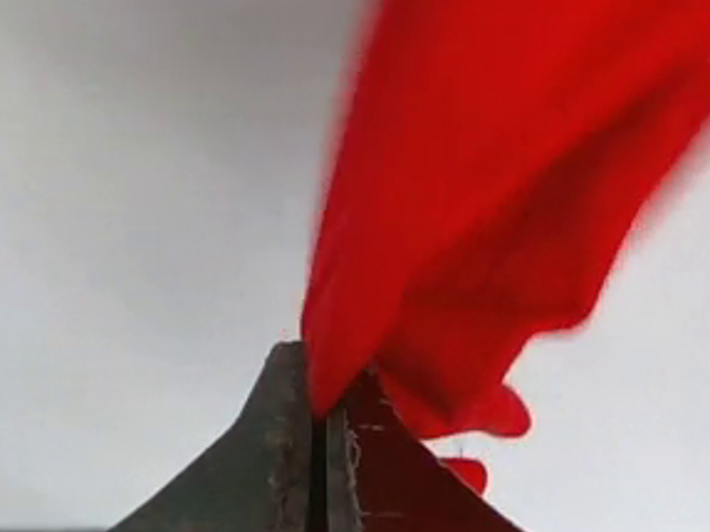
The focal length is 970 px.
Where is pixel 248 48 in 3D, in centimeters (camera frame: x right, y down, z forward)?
(-3.0, -6.1, 26.6)

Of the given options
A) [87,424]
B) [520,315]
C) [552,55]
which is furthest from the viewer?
[87,424]

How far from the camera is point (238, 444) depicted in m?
0.103

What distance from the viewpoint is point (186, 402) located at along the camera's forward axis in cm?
32.1

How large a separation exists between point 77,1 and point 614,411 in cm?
19.9

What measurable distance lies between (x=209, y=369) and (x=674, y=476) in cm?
15.0

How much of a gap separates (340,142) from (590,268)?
7.8cm

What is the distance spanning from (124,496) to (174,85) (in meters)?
0.152

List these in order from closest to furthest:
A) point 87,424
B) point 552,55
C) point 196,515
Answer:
point 196,515 → point 552,55 → point 87,424

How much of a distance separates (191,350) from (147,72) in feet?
0.297

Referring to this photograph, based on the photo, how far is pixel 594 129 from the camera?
0.794 ft

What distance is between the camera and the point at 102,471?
13.35 inches

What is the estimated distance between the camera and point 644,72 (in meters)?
0.234

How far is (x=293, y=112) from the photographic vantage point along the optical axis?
272 millimetres

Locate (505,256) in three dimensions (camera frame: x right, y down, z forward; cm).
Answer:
(4.0, -0.3, 26.2)

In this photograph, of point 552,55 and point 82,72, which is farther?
point 82,72

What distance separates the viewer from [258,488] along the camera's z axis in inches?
3.56

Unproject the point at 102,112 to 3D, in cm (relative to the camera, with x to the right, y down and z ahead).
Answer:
(-7.4, -4.5, 28.1)

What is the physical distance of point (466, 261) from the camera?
0.259m

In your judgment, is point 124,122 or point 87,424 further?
point 87,424

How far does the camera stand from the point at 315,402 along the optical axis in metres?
0.118

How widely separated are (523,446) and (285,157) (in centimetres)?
11.8

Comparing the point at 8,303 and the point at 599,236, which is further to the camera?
the point at 8,303
